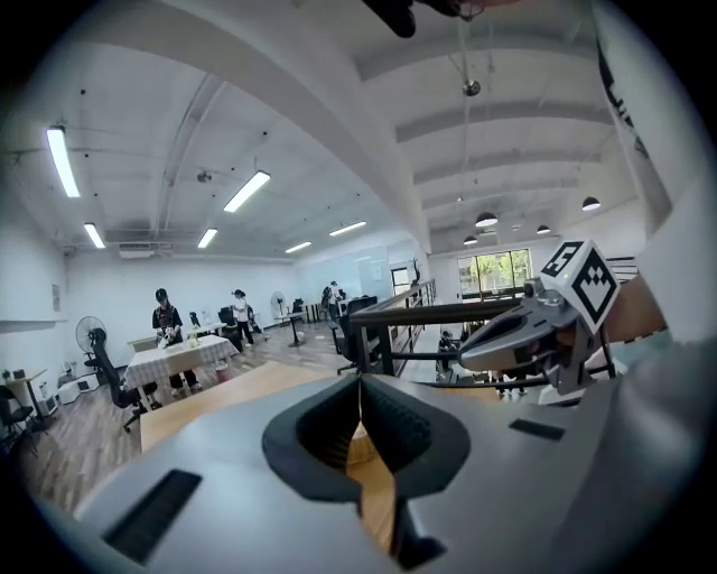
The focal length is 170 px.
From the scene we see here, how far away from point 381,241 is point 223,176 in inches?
186.87

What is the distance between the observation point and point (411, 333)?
221.0 cm

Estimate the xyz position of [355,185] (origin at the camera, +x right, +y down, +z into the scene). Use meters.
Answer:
(-0.055, -2.694, 3.972)

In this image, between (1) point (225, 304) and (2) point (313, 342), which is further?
(1) point (225, 304)

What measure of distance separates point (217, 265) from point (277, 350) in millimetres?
3824

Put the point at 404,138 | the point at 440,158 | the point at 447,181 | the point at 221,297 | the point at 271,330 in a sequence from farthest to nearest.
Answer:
the point at 271,330 > the point at 221,297 > the point at 447,181 > the point at 440,158 > the point at 404,138

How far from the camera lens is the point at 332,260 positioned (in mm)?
6245

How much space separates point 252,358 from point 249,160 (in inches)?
159.44

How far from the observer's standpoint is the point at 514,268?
478.5cm

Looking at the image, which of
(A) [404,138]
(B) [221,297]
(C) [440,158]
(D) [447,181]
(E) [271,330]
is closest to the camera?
(A) [404,138]

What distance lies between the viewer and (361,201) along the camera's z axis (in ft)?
15.601

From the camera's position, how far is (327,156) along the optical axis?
9.387ft

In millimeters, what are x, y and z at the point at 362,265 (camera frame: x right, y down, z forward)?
(160, -851, 5854)

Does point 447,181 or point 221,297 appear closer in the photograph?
point 447,181

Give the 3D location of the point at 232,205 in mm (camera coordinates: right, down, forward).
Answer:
(-2166, -1451, 2354)

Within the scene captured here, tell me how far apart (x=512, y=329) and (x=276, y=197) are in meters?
4.955

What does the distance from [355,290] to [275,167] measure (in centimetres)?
436.4

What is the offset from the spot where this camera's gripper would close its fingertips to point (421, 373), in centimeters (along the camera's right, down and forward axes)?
(74.8, 94.6, 169.8)

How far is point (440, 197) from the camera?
15.583ft

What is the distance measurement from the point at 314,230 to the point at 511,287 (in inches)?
302.16

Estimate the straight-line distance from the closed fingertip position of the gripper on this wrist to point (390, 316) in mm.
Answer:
756

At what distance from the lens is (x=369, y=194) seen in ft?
14.565

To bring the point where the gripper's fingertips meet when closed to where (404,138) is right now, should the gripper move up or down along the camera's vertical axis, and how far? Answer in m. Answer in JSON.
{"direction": "up", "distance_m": 2.888}

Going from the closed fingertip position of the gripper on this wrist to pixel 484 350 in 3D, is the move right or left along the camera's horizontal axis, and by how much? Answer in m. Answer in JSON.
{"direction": "right", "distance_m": 0.128}

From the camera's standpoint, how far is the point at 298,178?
335.8 cm

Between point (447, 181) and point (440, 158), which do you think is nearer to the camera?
point (440, 158)

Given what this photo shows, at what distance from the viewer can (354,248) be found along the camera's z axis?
5939 mm
